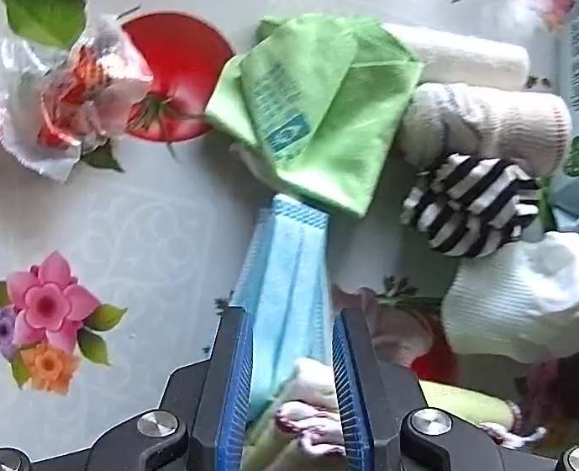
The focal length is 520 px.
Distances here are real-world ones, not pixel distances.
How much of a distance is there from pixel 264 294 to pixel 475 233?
0.095 meters

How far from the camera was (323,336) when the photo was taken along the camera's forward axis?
0.201m

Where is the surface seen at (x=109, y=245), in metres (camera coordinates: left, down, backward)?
(0.075, 0.005, -0.207)

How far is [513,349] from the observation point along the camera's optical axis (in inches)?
8.22

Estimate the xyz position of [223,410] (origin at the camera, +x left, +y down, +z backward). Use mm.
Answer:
(12, 31, -87)

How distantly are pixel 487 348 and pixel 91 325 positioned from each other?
170 mm

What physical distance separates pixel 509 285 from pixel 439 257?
40mm

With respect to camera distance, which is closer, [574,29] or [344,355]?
[344,355]

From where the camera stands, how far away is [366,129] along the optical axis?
0.709ft

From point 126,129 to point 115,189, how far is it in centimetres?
2.7

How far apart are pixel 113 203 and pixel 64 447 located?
0.346 ft

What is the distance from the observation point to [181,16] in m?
0.231

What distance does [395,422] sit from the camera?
0.084m

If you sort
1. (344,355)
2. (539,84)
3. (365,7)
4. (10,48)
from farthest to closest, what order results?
(539,84)
(365,7)
(10,48)
(344,355)

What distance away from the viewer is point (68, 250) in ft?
0.663

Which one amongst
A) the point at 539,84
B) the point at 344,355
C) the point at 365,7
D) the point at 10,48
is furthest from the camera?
the point at 539,84

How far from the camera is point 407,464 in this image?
78mm

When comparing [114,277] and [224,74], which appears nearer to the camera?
[114,277]

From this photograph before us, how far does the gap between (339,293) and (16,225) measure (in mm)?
143

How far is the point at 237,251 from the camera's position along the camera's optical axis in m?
0.219

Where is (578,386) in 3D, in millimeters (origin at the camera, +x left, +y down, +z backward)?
(-160, 87, -247)

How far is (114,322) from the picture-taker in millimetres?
202
